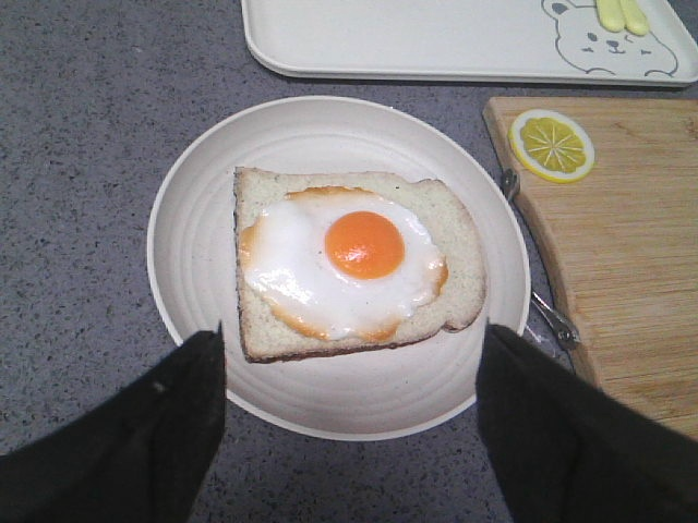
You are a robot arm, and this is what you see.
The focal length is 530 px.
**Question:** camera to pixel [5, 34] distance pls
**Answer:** Approximately 13.3in.

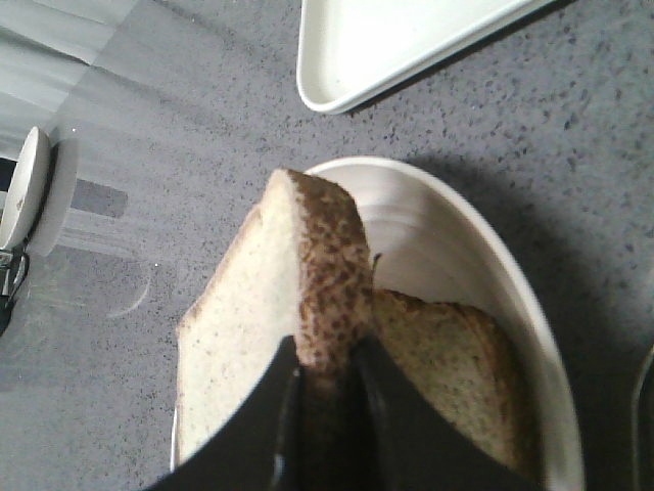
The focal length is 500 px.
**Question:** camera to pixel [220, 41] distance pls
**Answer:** Approximately 14.9in.

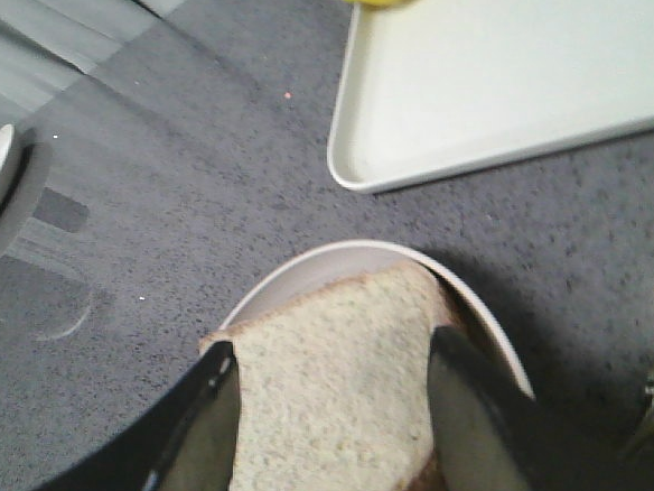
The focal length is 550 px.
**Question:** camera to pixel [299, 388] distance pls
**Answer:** Approximately 7.9in.

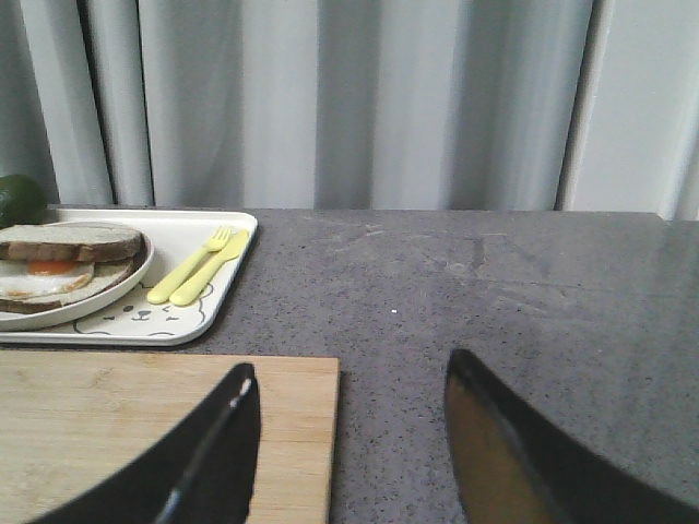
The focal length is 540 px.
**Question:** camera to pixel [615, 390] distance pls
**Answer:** Approximately 16.0in.

